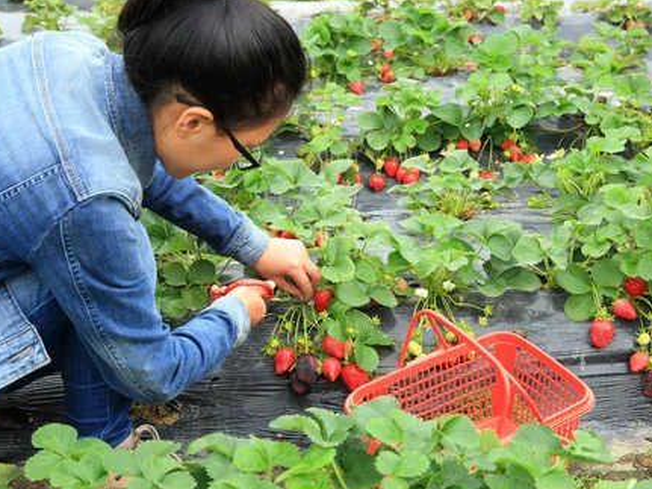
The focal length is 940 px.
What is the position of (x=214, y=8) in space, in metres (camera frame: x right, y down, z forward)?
(-0.22, -0.46, 1.81)

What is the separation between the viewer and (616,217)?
2.90m

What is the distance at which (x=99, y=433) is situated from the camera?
2.34 metres

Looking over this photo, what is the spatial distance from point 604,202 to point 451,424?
137 cm

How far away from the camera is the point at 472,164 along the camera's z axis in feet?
11.0

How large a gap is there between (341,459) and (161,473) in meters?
0.38

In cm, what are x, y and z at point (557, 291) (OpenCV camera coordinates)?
(74, 15, 297)

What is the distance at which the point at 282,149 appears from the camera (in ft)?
13.0

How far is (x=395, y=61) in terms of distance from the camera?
459 cm

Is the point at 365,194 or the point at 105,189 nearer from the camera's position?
the point at 105,189

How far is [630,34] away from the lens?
14.6ft

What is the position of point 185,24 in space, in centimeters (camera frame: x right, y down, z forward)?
(-27, -42, 180)

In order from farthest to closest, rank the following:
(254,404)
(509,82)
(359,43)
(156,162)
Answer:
1. (359,43)
2. (509,82)
3. (254,404)
4. (156,162)

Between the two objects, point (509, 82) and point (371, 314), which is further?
point (509, 82)

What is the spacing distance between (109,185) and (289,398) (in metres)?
1.13

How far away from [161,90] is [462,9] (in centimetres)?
356

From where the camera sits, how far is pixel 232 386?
278 cm

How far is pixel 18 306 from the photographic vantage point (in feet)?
6.81

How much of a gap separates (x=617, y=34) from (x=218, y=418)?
285cm

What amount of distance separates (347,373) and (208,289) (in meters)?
0.51

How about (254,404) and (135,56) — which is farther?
(254,404)

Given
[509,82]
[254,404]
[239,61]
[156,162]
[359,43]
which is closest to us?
[239,61]

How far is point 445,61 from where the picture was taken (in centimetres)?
452
